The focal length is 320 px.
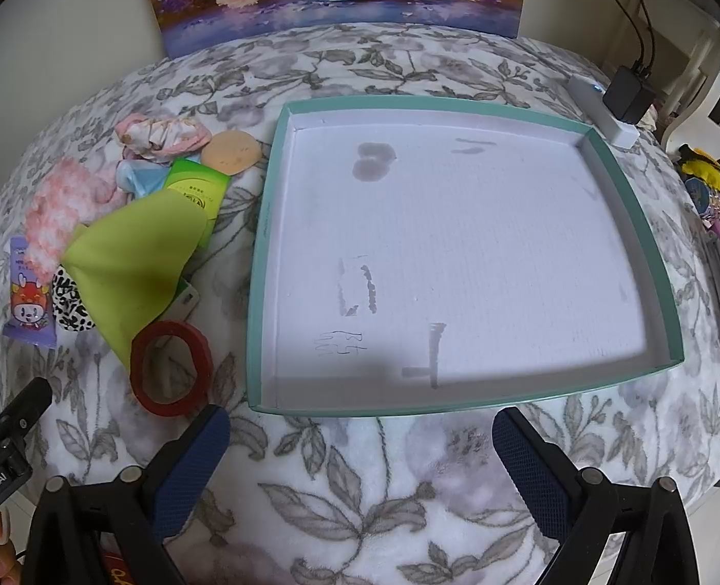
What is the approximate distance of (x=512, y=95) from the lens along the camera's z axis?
275 millimetres

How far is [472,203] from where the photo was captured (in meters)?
0.211

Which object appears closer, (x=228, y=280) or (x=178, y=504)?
(x=178, y=504)

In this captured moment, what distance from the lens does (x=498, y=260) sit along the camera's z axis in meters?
0.193

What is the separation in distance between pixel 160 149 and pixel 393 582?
0.328 m

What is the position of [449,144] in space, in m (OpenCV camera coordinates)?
(0.074, -0.123, 0.234)

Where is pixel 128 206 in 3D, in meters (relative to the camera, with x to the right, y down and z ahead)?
(-0.151, -0.060, 0.161)

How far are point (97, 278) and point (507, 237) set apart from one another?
27.5 centimetres

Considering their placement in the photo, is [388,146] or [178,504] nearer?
[178,504]

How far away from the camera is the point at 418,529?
135mm

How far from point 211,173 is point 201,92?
18.9cm

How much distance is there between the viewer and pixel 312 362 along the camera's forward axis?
173 mm

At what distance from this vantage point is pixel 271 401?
164 mm

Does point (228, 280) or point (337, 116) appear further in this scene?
point (337, 116)

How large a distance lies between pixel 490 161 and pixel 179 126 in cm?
24.6

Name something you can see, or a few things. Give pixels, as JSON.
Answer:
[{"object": "tray", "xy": [661, 281]}]

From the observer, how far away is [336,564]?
0.417ft

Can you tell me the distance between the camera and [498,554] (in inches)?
4.83
